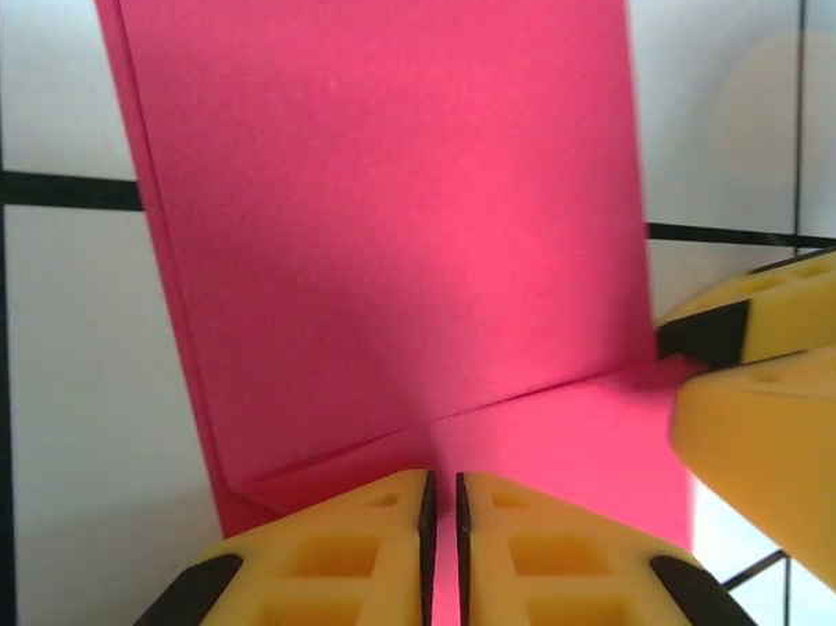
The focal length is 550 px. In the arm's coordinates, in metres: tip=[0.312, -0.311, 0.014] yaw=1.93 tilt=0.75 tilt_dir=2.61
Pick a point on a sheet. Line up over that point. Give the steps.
Sheet: at (400, 210)
Going straight down, the gripper lands at: (430, 487)
Gap right in the image ~ -0.006 m
Gap up in the image ~ 0.048 m
Image right, in the arm's axes = (cos(yaw), sin(yaw)) = (cos(1.93), sin(1.93)) = (-0.352, 0.936)
Image up, in the arm's axes = (-sin(yaw), cos(yaw)) = (-0.936, -0.352)
Move = gap right * image right + gap up * image up = -0.006 * (-0.352, 0.936) + 0.048 * (-0.936, -0.352) = (-0.043, -0.023) m
New position = tip + move = (0.312, -0.311) + (-0.043, -0.023) = (0.269, -0.334) m
Length of the move = sqrt((-0.043)**2 + (-0.023)**2) = 0.049 m
Already lined up (within 0.02 m)? 0.049 >= 0.02, so no
